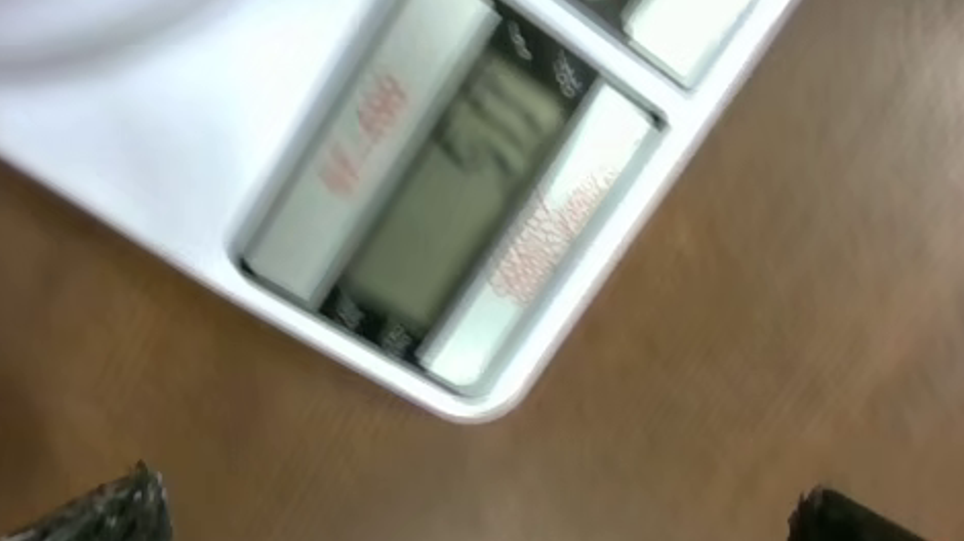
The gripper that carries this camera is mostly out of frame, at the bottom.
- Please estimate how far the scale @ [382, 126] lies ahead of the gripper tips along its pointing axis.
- Approximately 0.050 metres
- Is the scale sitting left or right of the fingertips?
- Left
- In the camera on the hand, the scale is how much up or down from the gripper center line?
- 0.045 metres up
